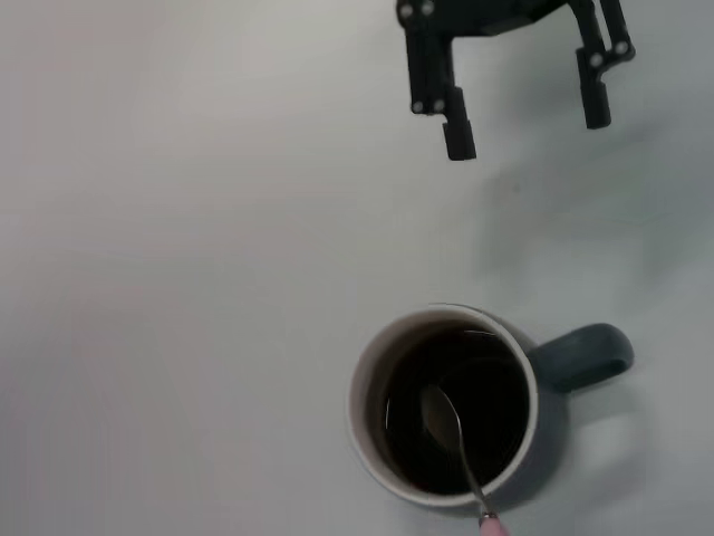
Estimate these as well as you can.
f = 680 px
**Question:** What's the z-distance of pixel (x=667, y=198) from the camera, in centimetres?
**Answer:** 34.3 cm

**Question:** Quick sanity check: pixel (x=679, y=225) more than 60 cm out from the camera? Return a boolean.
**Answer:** false

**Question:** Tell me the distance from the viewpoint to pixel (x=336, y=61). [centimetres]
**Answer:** 44.3 cm

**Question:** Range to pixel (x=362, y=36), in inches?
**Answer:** 17.4 in

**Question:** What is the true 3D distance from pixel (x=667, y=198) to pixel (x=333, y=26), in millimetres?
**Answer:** 237 mm

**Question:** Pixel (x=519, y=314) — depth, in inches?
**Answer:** 14.0 in

